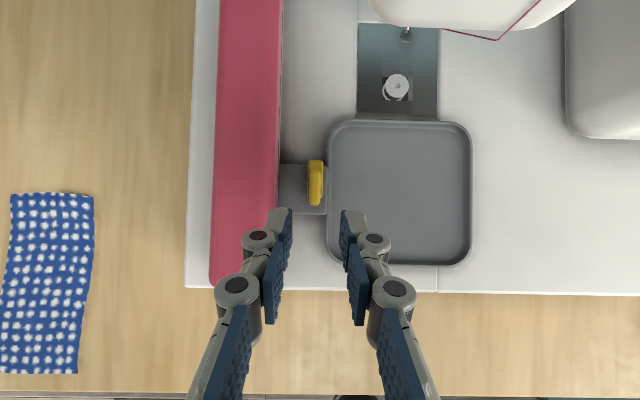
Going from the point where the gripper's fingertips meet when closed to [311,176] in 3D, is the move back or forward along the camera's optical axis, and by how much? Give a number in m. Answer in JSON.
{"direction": "forward", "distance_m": 0.057}

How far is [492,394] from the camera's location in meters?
0.297

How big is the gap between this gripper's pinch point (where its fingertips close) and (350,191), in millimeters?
99

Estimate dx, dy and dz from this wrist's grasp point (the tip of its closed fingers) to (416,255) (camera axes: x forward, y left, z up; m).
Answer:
(0.089, -0.083, -0.024)

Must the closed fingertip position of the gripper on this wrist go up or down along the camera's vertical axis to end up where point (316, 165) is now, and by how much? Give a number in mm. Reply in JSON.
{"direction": "up", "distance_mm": 49}

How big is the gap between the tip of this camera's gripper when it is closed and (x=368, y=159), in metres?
0.116

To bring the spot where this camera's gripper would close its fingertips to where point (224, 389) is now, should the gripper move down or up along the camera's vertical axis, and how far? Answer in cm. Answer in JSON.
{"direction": "down", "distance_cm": 2.2}

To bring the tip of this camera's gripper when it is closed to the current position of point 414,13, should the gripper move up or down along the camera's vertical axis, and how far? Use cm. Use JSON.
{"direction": "up", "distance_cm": 10.6}

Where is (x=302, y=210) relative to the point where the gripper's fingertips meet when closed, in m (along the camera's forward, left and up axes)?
(0.077, 0.012, 0.014)

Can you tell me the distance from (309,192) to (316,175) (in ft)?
0.044

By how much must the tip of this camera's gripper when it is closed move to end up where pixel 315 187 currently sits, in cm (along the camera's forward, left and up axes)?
(5.6, 0.1, 3.1)

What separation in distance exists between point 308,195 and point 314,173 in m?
0.023

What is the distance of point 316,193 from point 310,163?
0.030 m

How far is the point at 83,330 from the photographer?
291 mm

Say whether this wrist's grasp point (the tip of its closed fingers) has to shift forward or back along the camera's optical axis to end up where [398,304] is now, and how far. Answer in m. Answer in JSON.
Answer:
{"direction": "back", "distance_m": 0.052}

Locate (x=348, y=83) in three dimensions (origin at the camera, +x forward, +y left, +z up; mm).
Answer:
(236, -25, 102)

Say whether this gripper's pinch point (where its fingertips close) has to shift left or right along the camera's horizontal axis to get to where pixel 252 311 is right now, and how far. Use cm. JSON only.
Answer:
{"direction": "left", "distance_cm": 2.1}

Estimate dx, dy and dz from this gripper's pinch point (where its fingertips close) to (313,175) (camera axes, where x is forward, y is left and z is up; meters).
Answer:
(0.056, 0.003, 0.040)

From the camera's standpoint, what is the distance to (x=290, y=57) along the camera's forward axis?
0.236 m

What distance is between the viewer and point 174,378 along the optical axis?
0.291m
